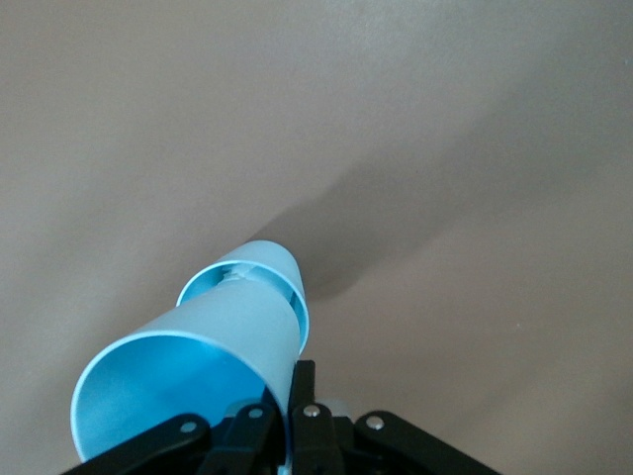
How far is the held cup near (189, 377) from me, looking through this camera?
around 180 millimeters
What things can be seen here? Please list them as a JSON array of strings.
["light blue cup", "light blue cup", "black gripper fingers", "plain greyish-beige surface"]
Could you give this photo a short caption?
Gripper with two light blue cups
Camera distance of the spot at (506, 328)?
around 282 millimeters
Would the spot at (95, 224) be more than 100 millimeters from the camera in this shot? Reply YES or NO.
YES
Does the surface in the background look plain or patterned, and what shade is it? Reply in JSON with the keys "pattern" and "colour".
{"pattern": "plain", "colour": "greyish beige"}
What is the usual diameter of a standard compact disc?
A standard compact disc is 12 centimetres across.
Estimate the distance from the camera to the spot at (219, 317).
around 134 millimeters
